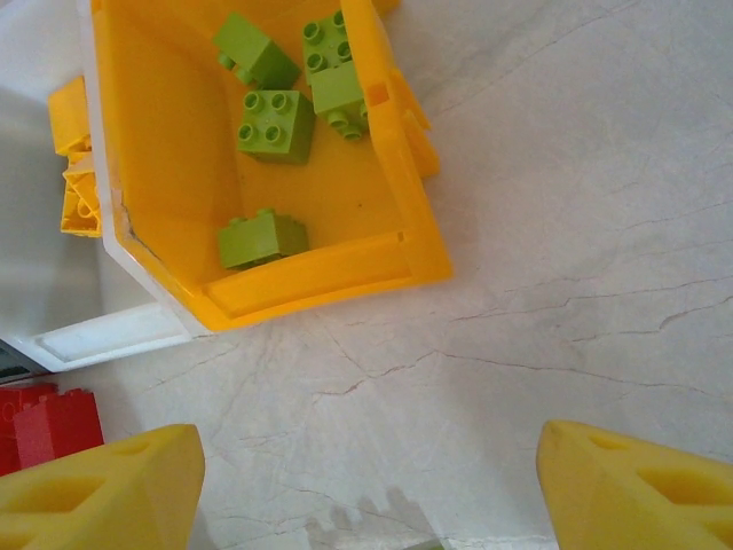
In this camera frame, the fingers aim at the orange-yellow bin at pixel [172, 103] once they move up.
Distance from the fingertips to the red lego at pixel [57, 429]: 10.2 inches.
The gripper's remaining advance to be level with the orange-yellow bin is 6.4 inches.
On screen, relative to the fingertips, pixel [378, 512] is lower.
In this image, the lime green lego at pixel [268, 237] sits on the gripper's left.
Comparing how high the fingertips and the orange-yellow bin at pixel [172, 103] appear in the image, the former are lower.
